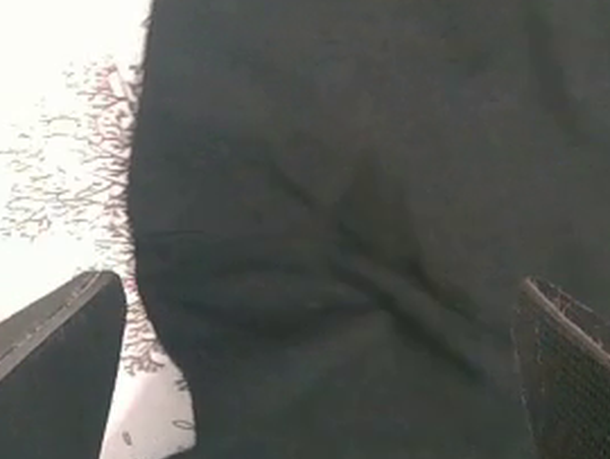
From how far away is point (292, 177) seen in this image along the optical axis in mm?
216

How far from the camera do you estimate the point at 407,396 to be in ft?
0.76

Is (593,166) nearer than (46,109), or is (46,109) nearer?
(46,109)

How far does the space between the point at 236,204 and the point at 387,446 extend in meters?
0.07

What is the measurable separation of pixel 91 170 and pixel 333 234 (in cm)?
6.0

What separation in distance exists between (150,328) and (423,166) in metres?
0.08

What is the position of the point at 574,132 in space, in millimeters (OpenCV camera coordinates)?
(70, -25, 227)

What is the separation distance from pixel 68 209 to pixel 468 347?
10.6 centimetres

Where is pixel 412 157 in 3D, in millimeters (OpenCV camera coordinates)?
(27, -18, 221)

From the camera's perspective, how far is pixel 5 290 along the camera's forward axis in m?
0.21

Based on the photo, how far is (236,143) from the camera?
0.698 feet

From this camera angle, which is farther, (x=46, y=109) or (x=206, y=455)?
(x=206, y=455)

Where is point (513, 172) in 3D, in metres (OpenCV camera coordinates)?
(0.054, -0.015, 0.226)

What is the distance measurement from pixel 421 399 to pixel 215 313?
5.8 cm

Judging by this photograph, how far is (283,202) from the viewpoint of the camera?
217 mm

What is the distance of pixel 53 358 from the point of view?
0.367ft

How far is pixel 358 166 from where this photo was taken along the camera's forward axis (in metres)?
0.22

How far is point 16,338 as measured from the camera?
11.1cm

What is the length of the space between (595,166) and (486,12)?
0.163 ft

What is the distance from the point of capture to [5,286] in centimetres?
20.9
